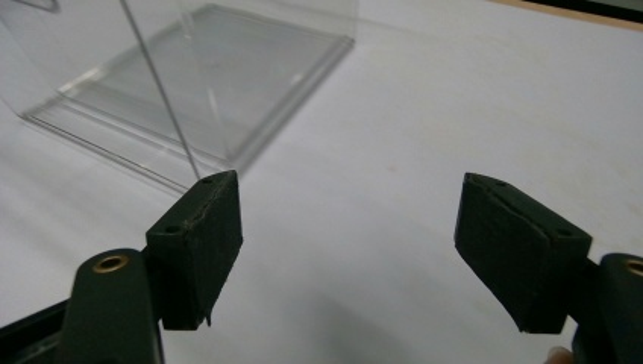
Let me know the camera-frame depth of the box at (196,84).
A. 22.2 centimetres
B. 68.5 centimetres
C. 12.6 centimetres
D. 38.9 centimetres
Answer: C. 12.6 centimetres
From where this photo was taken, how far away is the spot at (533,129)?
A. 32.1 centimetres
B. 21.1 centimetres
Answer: B. 21.1 centimetres
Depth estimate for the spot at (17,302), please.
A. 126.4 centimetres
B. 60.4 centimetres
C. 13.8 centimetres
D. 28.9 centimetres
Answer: C. 13.8 centimetres
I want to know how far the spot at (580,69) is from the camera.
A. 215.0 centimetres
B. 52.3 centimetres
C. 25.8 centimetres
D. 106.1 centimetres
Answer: C. 25.8 centimetres
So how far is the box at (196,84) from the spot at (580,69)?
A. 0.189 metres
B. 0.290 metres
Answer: B. 0.290 metres
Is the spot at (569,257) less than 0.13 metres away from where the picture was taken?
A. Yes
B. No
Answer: A. Yes
